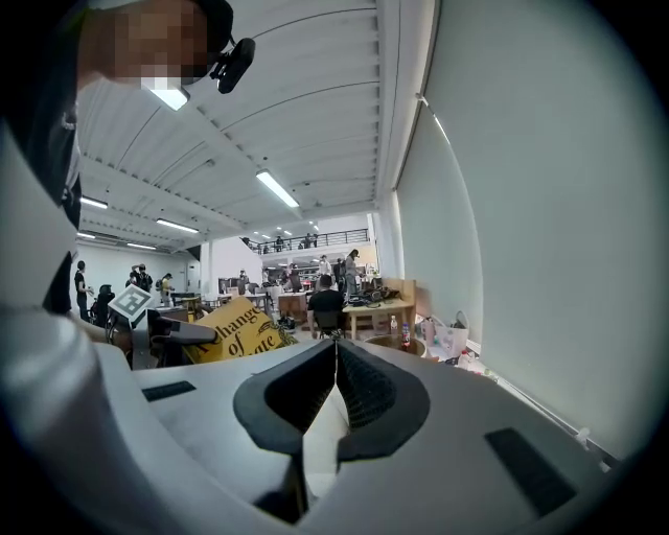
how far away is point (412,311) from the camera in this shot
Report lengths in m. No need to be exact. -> 1.57 m
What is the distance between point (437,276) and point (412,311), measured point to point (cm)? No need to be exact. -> 47 cm
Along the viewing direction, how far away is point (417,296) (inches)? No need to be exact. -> 77 in
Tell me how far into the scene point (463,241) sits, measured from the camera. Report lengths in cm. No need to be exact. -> 93 cm
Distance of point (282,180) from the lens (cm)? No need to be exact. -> 251 cm
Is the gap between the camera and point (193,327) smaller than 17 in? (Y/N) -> Y
